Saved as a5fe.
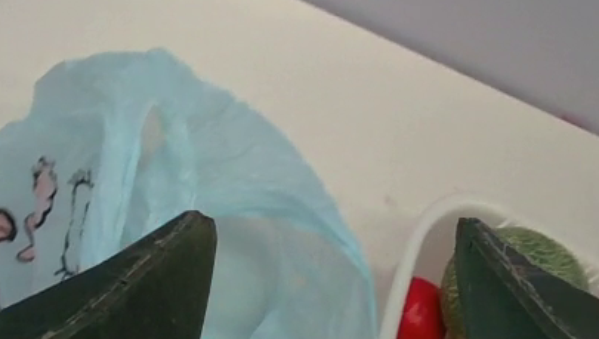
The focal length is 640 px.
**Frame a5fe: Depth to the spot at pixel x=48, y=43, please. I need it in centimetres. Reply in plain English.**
Measured from the camera, the spot at pixel x=48, y=43 is 63.3 cm away.

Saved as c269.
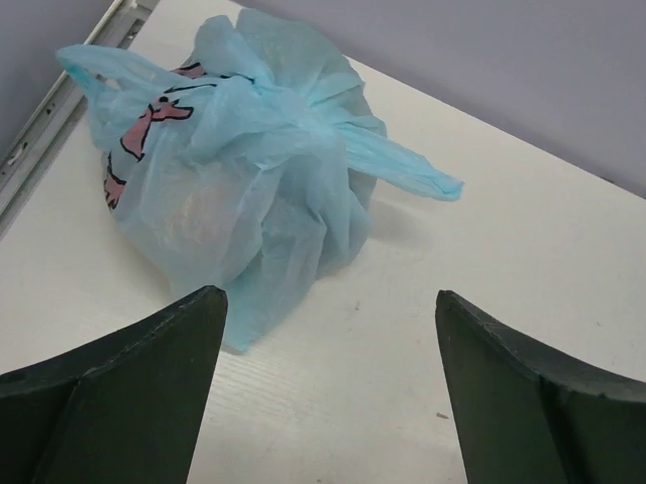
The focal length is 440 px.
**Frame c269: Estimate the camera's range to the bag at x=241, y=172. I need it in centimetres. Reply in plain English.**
In camera coordinates, the bag at x=241, y=172 has a depth of 27.7 cm.

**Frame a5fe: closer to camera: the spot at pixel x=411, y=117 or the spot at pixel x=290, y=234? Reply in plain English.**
In the comparison between the spot at pixel x=411, y=117 and the spot at pixel x=290, y=234, the closer to the camera is the spot at pixel x=290, y=234.

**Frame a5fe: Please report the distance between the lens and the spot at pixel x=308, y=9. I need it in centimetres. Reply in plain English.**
The camera sees the spot at pixel x=308, y=9 at a depth of 81.8 cm.

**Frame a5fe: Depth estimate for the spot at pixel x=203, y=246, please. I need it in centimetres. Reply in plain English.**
In camera coordinates, the spot at pixel x=203, y=246 has a depth of 14.4 cm.

